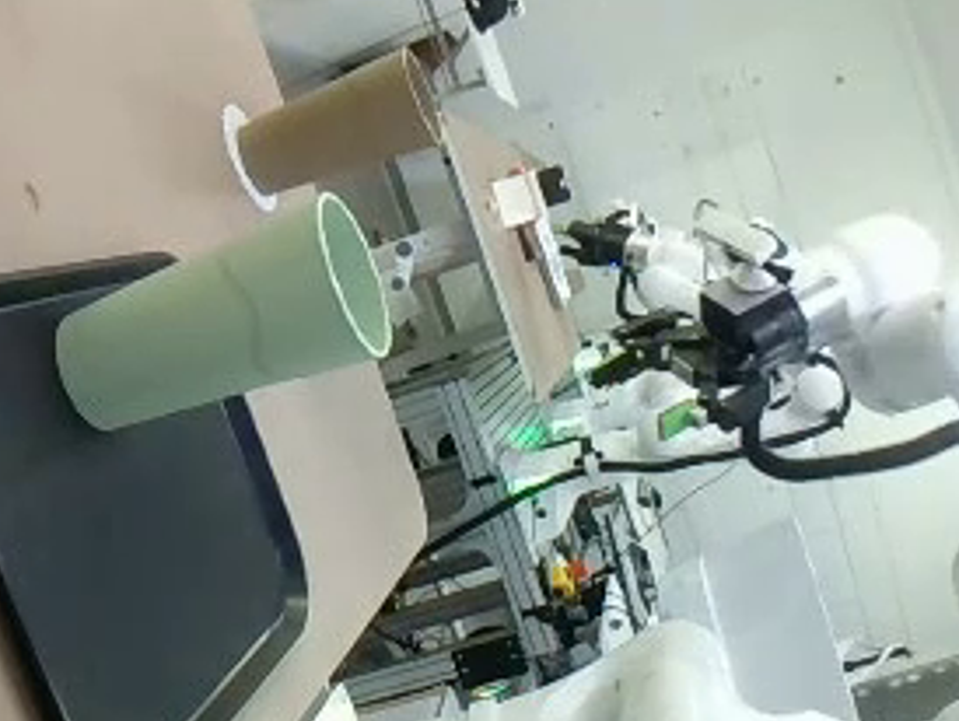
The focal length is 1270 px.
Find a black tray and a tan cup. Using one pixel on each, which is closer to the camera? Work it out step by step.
Black tray: pixel (141, 554), depth ≈ 66.8 cm
Tan cup: pixel (376, 117), depth ≈ 96.8 cm
Depths: 66.8 < 96.8
Closer: black tray
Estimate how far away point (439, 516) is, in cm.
303.3
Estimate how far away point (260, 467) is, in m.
0.840
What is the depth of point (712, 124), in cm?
495.0
